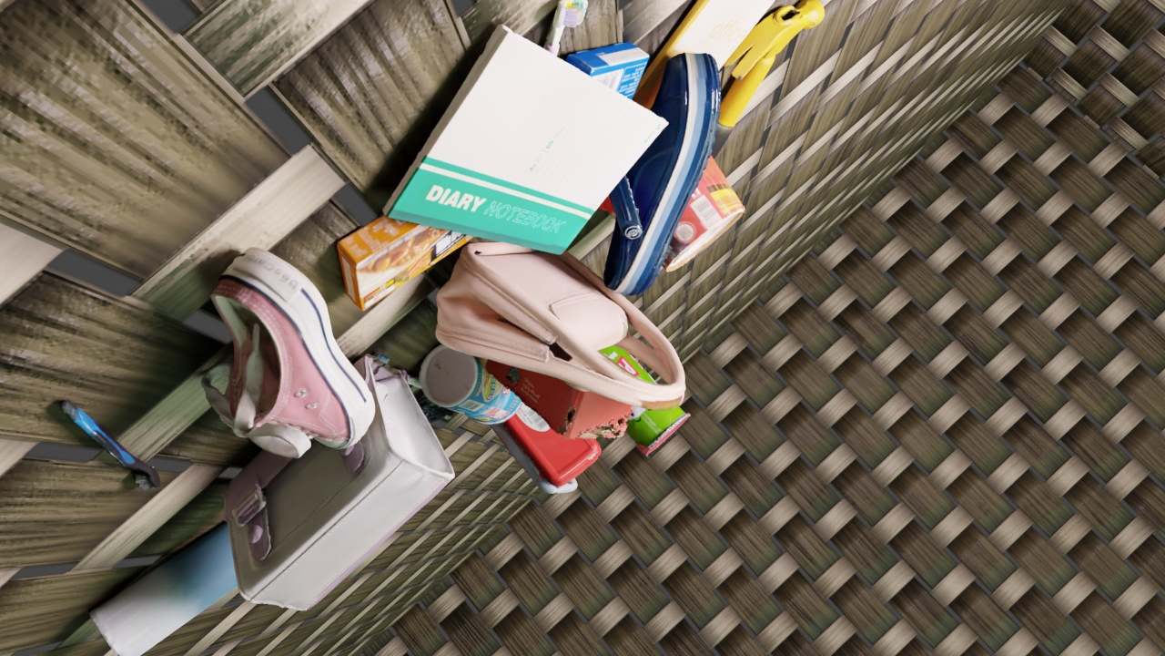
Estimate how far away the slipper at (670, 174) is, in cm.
78.1
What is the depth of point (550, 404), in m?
0.827
